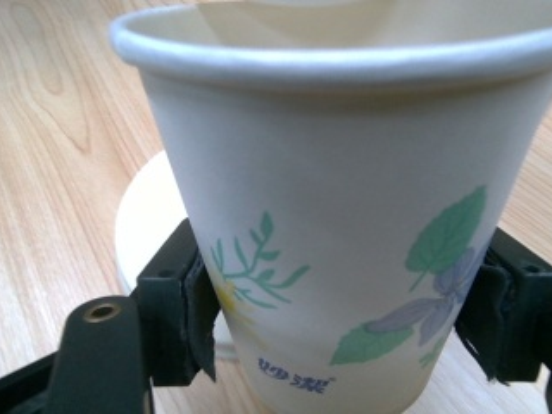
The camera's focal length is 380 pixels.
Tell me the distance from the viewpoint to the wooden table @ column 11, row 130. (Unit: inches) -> Approximately 7.2 inches.
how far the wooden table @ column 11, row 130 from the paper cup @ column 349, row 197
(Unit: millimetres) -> I get 194 millimetres.
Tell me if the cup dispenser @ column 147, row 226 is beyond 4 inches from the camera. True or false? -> True.
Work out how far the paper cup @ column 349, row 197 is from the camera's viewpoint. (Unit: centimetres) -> Roughly 4.4 centimetres.
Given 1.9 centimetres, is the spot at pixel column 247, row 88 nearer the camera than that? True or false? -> False.
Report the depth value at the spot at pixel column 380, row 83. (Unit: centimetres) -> 3.4 centimetres from the camera.
